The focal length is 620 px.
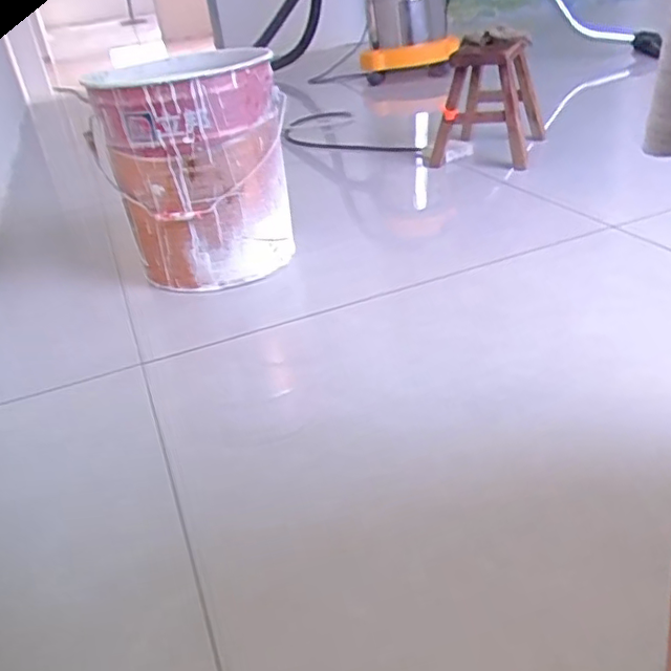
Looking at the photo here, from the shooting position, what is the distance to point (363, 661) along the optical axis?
0.455 m

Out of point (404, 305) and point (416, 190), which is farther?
point (416, 190)

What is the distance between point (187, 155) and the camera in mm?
927

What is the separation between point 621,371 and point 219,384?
18.96 inches

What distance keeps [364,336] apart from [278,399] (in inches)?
6.43

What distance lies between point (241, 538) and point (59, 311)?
63.1 cm

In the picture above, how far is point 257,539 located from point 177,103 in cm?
62.0

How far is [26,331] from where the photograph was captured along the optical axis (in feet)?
3.202

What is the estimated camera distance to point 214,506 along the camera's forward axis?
0.601 m

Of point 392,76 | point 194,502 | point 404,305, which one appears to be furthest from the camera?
point 392,76

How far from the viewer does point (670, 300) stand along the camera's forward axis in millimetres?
831

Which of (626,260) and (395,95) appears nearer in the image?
(626,260)

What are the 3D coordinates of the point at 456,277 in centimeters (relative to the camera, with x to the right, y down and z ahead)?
(18.8, -9.0, 96.6)

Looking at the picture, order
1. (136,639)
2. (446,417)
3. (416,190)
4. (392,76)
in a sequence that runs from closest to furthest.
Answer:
(136,639) < (446,417) < (392,76) < (416,190)

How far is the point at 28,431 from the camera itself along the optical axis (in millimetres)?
737

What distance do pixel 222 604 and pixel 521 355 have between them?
45.3 cm

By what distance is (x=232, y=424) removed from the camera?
718 mm

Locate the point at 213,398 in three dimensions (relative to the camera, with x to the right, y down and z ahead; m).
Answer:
(-0.150, 0.078, 0.765)

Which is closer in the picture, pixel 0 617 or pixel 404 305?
pixel 0 617

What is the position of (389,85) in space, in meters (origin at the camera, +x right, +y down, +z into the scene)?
(0.219, -1.015, 2.525)

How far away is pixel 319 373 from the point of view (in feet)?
2.584

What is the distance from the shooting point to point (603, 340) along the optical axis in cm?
77.0

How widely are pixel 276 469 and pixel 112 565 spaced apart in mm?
176
